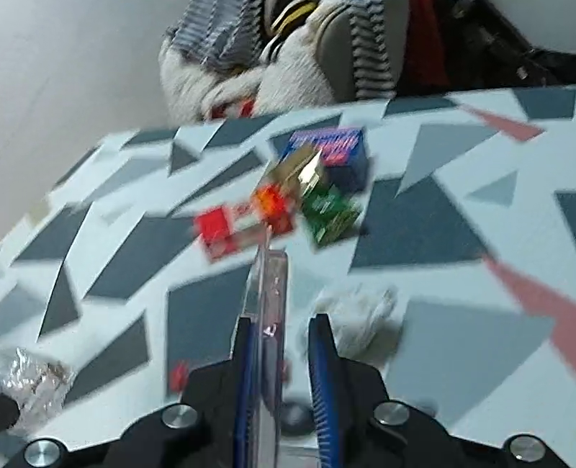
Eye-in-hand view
For the spot at (120, 416) and the spot at (23, 29), whose distance to the camera is larger?
the spot at (23, 29)
Work out which of the spot at (435, 200) and the spot at (50, 109) is closer to the camera.
the spot at (435, 200)
How long would a straight line from the spot at (244, 122) to the spot at (23, 29) be? Roughly is fine.
about 78 cm
How far back from the lens is the spot at (145, 37)? Roughly is fine.
about 113 cm
does the spot at (297, 45) exceed 100 cm in distance from the camera
no
